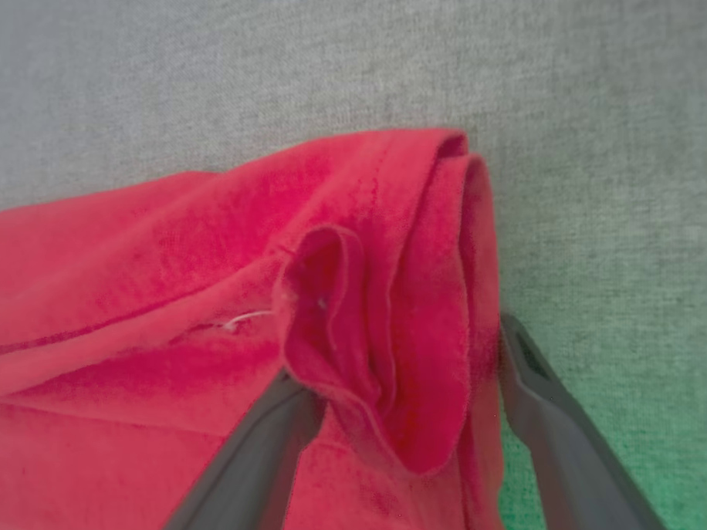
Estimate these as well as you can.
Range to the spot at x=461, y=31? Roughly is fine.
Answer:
approx. 103mm
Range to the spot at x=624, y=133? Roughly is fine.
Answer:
approx. 80mm
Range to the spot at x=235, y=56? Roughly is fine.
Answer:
approx. 140mm
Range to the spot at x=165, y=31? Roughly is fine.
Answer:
approx. 160mm
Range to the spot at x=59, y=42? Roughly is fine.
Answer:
approx. 196mm
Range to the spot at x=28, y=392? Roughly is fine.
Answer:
approx. 155mm
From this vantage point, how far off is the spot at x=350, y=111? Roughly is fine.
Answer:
approx. 117mm
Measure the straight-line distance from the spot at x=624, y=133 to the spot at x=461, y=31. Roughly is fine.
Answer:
approx. 53mm
